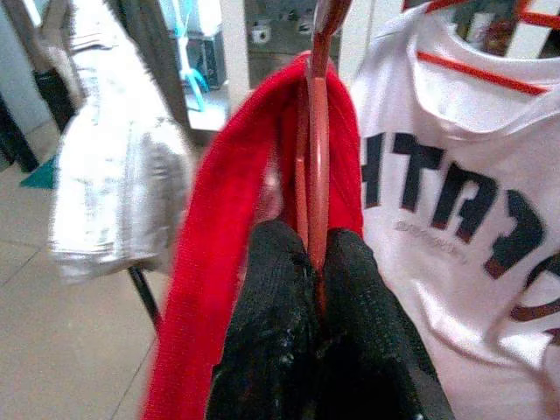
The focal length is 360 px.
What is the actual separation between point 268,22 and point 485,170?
776mm

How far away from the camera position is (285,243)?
0.080 m

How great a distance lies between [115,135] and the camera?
28.6cm

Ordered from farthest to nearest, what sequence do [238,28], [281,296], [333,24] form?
[238,28], [333,24], [281,296]

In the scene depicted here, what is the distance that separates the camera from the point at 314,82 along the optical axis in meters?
0.111

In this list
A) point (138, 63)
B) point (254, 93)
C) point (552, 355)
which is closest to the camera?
point (254, 93)

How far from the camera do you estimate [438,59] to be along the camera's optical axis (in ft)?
1.085

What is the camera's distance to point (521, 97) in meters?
0.296

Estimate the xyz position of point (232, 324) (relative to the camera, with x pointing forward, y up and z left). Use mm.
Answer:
(61, -20, 8)

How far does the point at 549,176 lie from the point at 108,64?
377 millimetres

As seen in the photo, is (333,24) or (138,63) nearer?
(333,24)

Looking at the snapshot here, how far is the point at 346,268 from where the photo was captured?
0.074 metres

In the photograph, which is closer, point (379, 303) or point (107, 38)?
point (379, 303)

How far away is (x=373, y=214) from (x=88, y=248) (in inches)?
12.98

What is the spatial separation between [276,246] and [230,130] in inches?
2.78

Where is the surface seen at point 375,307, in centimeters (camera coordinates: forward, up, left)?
(6.4, -1.8, -1.7)

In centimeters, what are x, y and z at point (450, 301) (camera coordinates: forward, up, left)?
(43.2, -11.6, -20.9)

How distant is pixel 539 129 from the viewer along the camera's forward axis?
0.932 ft

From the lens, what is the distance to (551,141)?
0.928ft

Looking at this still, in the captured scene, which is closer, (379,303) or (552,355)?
(379,303)

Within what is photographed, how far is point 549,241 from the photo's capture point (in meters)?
0.319

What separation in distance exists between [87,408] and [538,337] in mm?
916

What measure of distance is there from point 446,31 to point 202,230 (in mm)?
308
